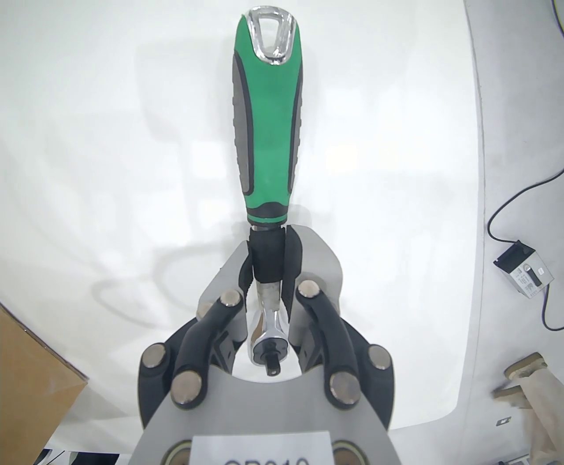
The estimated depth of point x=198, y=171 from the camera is 0.116 metres.
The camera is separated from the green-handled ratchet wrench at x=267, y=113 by 0.070 metres.
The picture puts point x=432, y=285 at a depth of 0.143 metres.
